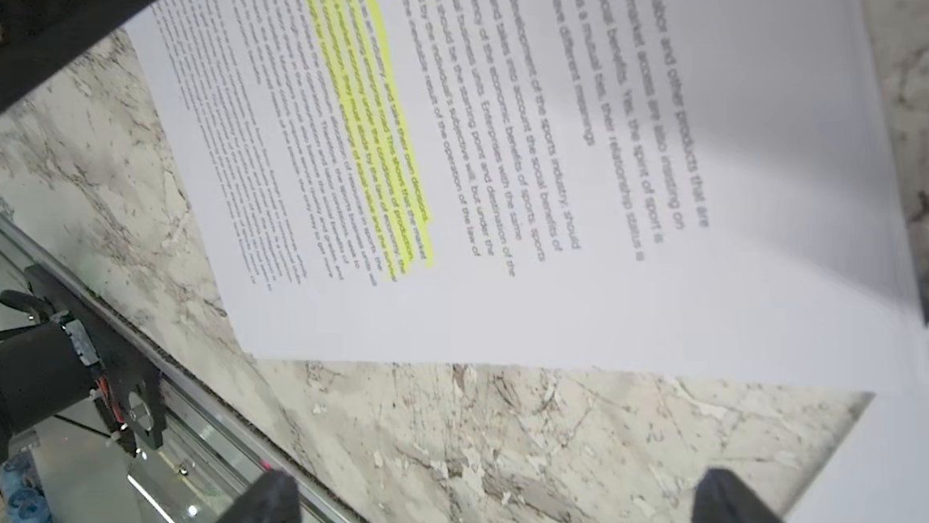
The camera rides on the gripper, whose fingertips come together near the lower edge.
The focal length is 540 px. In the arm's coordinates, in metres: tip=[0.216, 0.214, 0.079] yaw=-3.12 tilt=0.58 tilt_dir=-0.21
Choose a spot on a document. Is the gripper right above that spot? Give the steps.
Document: pixel (516, 98)
Where the gripper would land: (631, 302)
Gap right in the image ≈ -0.040 m
Gap up in the image ≈ 0.052 m
Image right, in the arm's axes = (cos(yaw), sin(yaw)) = (cos(-3.12), sin(-3.12)) = (-1.000, -0.022)
Image up, in the arm's axes = (-sin(yaw), cos(yaw)) = (0.022, -1.000)
Move = gap right × image right + gap up × image up = -0.040 × (-1.000, -0.022) + 0.052 × (0.022, -1.000) = (0.041, -0.051) m
Goal = tip + move = (0.216, 0.214) + (0.041, -0.051) = (0.257, 0.163) m
Distance to move = √(0.041² + (-0.051)²) = 0.065 m
Lined up (within 0.02 m)? 0.065 ≥ 0.02, so no
